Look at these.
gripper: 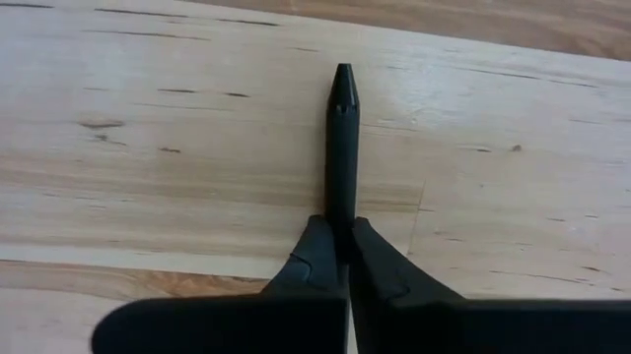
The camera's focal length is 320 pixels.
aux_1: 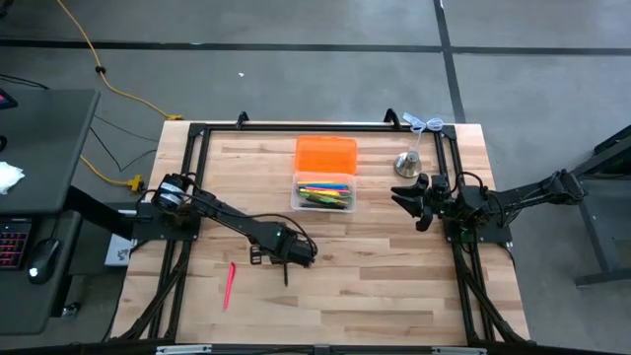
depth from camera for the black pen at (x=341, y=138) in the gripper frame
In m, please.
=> roughly 0.087 metres
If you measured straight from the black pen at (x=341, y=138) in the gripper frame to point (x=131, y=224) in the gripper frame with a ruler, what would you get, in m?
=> roughly 0.067 metres
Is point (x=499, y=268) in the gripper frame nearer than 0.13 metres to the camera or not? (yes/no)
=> yes
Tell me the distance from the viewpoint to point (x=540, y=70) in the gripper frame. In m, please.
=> roughly 0.084 metres
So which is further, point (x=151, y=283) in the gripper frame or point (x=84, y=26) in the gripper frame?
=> point (x=151, y=283) in the gripper frame
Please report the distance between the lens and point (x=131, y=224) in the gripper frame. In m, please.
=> roughly 0.094 metres
